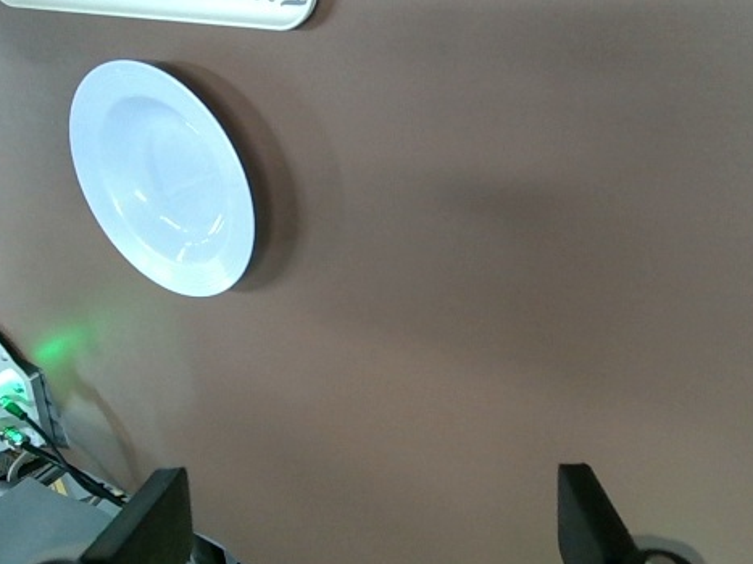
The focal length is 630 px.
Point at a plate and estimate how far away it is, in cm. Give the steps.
Position in the image: (163, 181)
Edge pixels: (100, 65), (223, 290)
Size in the image = sqrt((223 - 100)**2 + (290 - 65)**2) = 256 px
Actual size ~ 21.6 cm
Depth = focal length * actual size / size in the image = 630 * 21.6 / 256 = 53.2 cm
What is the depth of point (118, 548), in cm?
11.3
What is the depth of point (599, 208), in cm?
40.1
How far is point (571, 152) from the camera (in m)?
0.395
